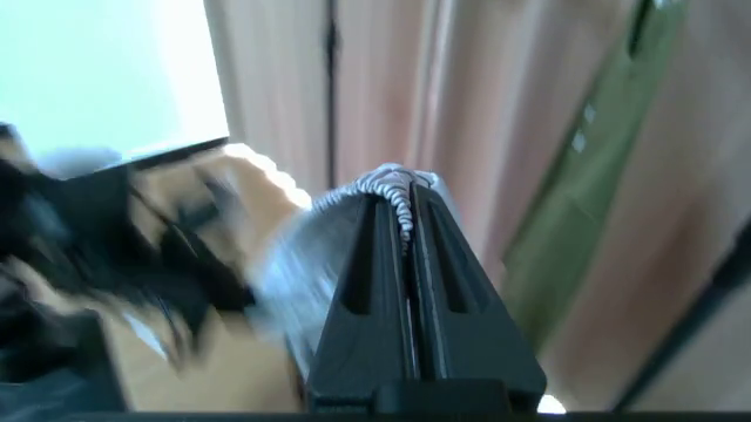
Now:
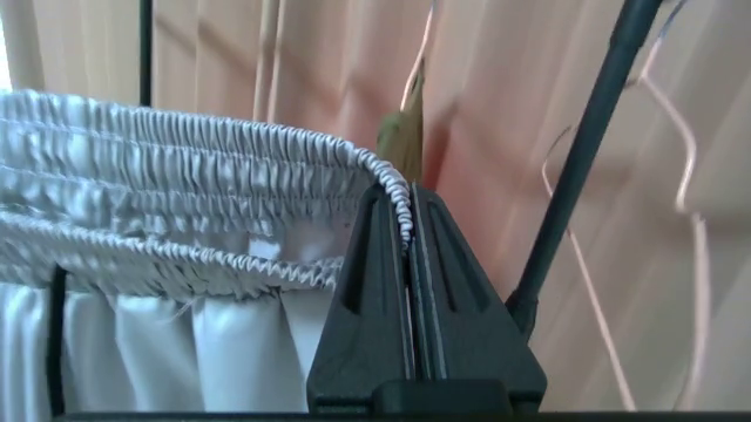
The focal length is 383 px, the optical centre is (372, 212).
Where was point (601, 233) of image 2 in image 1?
out of view
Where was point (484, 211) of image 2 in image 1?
[719, 111]
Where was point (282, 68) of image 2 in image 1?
out of view
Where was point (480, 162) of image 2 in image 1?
[728, 50]
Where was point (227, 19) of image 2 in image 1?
out of view
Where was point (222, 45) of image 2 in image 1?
out of view
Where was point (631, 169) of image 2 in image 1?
out of view
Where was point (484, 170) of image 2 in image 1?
[731, 60]
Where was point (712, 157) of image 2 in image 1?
out of view
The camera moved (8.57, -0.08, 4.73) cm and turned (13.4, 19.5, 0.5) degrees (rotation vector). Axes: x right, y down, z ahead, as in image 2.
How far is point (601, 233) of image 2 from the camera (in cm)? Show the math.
Same point in image 1: out of view, so can't triangulate
Estimated depth ≈ 49.2 cm
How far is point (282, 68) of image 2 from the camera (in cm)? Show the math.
Same point in image 1: out of view, so can't triangulate
Estimated depth ≈ 61.0 cm
